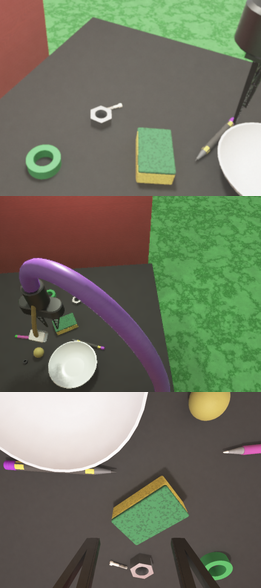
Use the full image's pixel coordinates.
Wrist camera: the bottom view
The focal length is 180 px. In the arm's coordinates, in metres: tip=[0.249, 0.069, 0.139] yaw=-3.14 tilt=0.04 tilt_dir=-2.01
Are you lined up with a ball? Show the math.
Ball: pixel (208, 404)
Spot straight below the gripper: (132, 445)
Error right in the image ≈ 0.073 m
Error up in the image ≈ 0.048 m
Image right, in the arm's axes = (cos(yaw), sin(yaw)) = (cos(-3.14), sin(-3.14)) = (-1.000, -0.002)
Image up, in the arm's axes = (-sin(yaw), cos(yaw)) = (0.002, -1.000)
Move = error right × image right + error up × image up = 0.073 × (-1.000, -0.002) + 0.048 × (0.002, -1.000) = (-0.073, -0.048) m
New position = tip + move = (0.249, 0.069) + (-0.073, -0.048) = (0.176, 0.021) m
Distance to move = √((-0.073)² + (-0.048)²) = 0.087 m
Lined up (within 0.02 m)? 0.087 ≥ 0.02, so no
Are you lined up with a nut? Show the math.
Nut: pixel (141, 562)
Spot straight below the gripper: (132, 445)
Error right in the image ≈ 0.013 m
Error up in the image ≈ -0.202 m
Image right, in the arm's axes = (cos(yaw), sin(yaw)) = (cos(-3.14), sin(-3.14)) = (-1.000, -0.002)
Image up, in the arm's axes = (-sin(yaw), cos(yaw)) = (0.002, -1.000)
Move = error right × image right + error up × image up = 0.013 × (-1.000, -0.002) + (-0.202) × (0.002, -1.000) = (-0.013, 0.202) m
New position = tip + move = (0.249, 0.069) + (-0.013, 0.202) = (0.236, 0.271) m
Distance to move = √((-0.013)² + 0.202²) = 0.202 m
Lined up (within 0.02 m)? 0.202 ≥ 0.02, so no
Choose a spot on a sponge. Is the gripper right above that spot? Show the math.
Sponge: pixel (149, 511)
Spot straight below the gripper: (132, 445)
Error right in the image ≈ 0.021 m
Error up in the image ≈ -0.080 m
Image right, in the arm's axes = (cos(yaw), sin(yaw)) = (cos(-3.14), sin(-3.14)) = (-1.000, -0.002)
Image up, in the arm's axes = (-sin(yaw), cos(yaw)) = (0.002, -1.000)
Move = error right × image right + error up × image up = 0.021 × (-1.000, -0.002) + (-0.080) × (0.002, -1.000) = (-0.021, 0.080) m
New position = tip + move = (0.249, 0.069) + (-0.021, 0.080) = (0.228, 0.149) m
Distance to move = √((-0.021)² + 0.080²) = 0.083 m
Lined up (within 0.02 m)? 0.083 ≥ 0.02, so no
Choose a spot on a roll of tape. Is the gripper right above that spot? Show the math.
Roll of tape: pixel (217, 560)
Spot straight below the gripper: (132, 445)
Error right in the image ≈ 0.145 m
Error up in the image ≈ -0.198 m
Image right, in the arm's axes = (cos(yaw), sin(yaw)) = (cos(-3.14), sin(-3.14)) = (-1.000, -0.002)
Image up, in the arm's axes = (-sin(yaw), cos(yaw)) = (0.002, -1.000)
Move = error right × image right + error up × image up = 0.145 × (-1.000, -0.002) + (-0.198) × (0.002, -1.000) = (-0.145, 0.198) m
New position = tip + move = (0.249, 0.069) + (-0.145, 0.198) = (0.104, 0.267) m
Distance to move = √((-0.145)² + 0.198²) = 0.245 m
Lined up (within 0.02 m)? 0.245 ≥ 0.02, so no
